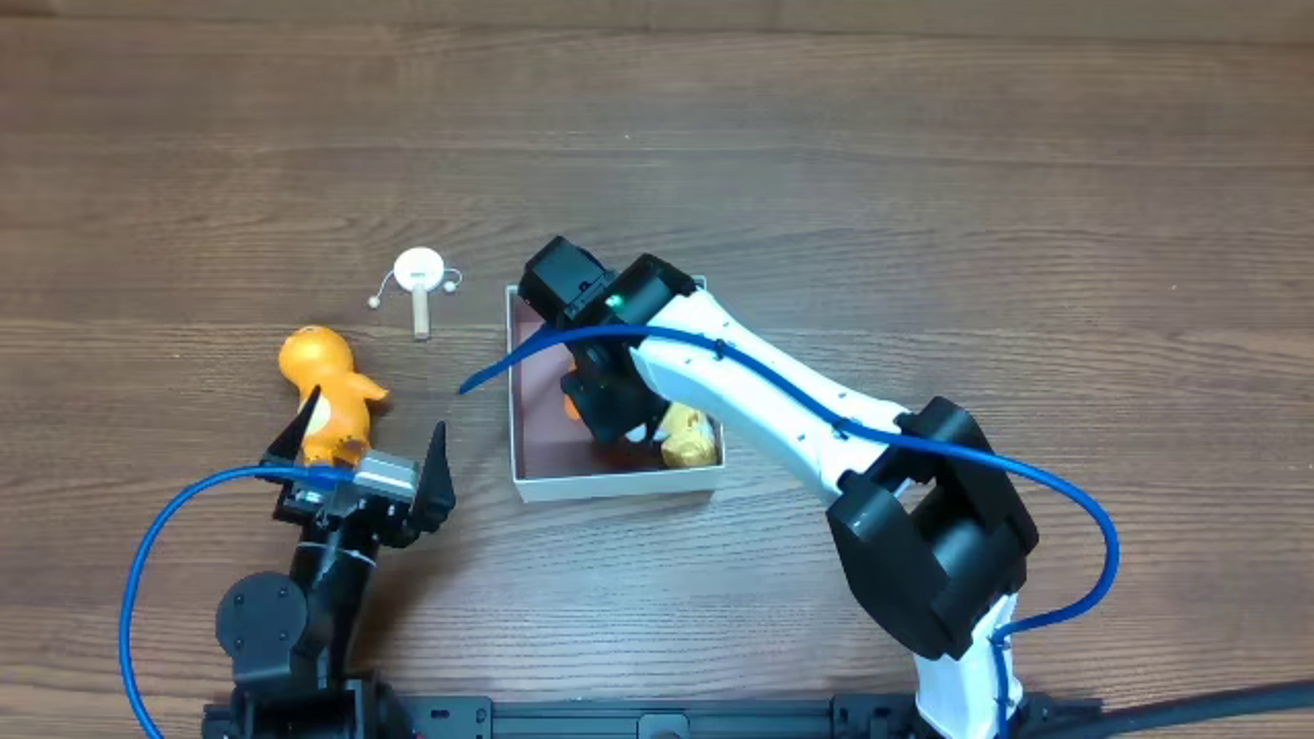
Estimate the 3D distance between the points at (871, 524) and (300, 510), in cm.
41.7
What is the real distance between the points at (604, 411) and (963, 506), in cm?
33.9
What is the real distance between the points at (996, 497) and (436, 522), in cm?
42.5
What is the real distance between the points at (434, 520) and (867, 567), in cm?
36.9
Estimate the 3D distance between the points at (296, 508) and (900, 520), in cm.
42.8
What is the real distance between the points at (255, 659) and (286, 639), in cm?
2.1
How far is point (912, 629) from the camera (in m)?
0.505
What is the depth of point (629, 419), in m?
0.777
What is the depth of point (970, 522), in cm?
51.0
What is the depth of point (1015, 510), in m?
0.506
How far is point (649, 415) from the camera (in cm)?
78.0
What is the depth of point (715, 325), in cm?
57.7
